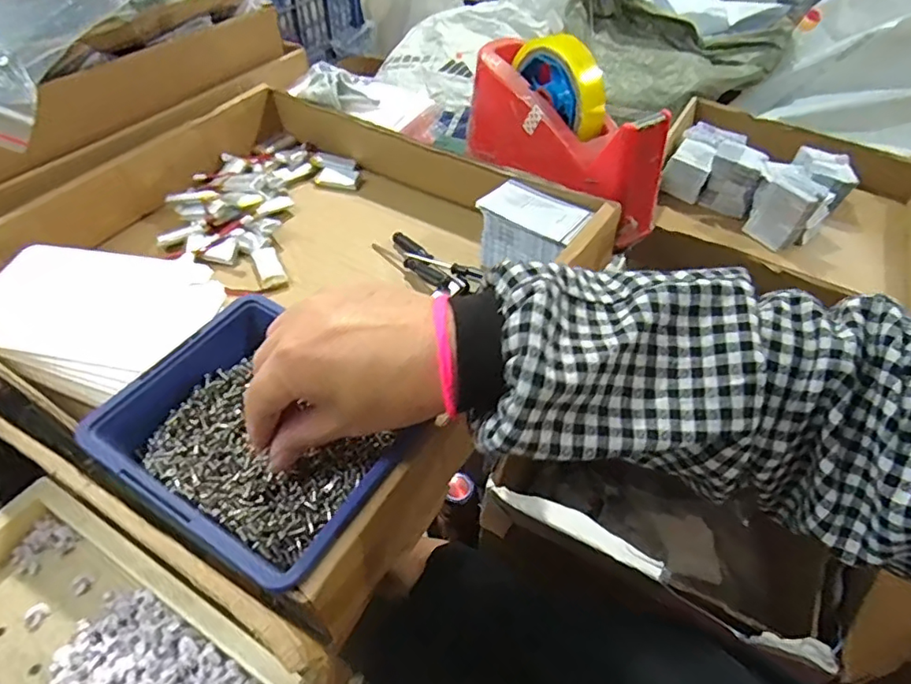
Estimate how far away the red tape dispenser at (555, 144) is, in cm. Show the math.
Opposite edges: (477, 62), (660, 184)
Actual span ≈ 18.2 cm
Span in the image = √((660 − 477)² + (184 − 62)²) = 220 px
Focal length ≈ 570 px
Depth = focal length × actual span / span in the image = 570 × 18.2 / 220 = 47.2 cm
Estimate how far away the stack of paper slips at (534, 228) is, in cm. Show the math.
Opposite edges: (481, 213), (592, 213)
Actual span ≈ 8.7 cm
Span in the image = 592 − 481 = 111 px
Depth = focal length × actual span / span in the image = 570 × 8.7 / 111 = 44.7 cm
